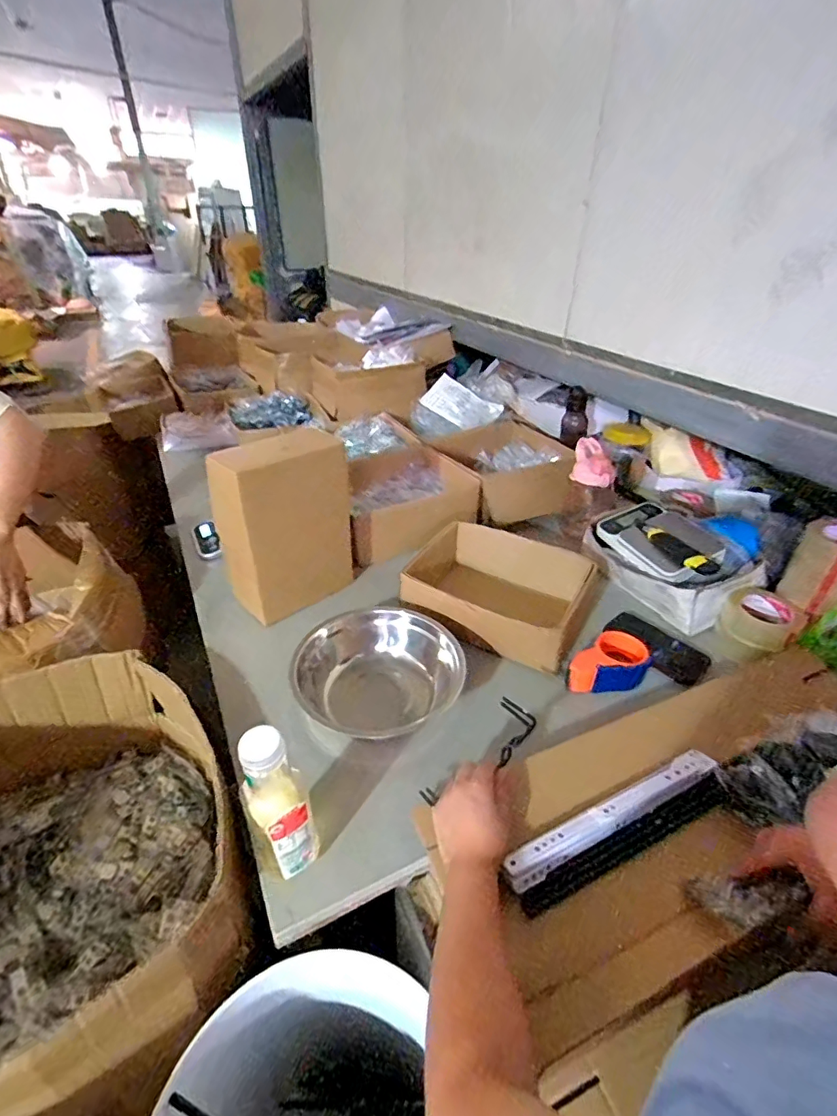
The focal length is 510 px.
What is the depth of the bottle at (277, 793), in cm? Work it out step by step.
Edges: (247, 730), (304, 870)
Real size: about 15.8 cm
Size in pixels = sqrt((304 - 247)^2 + (870 - 730)^2) = 151 px
Depth = focal length * real size / size in pixels = 510 * 15.8 / 151 = 53.4 cm
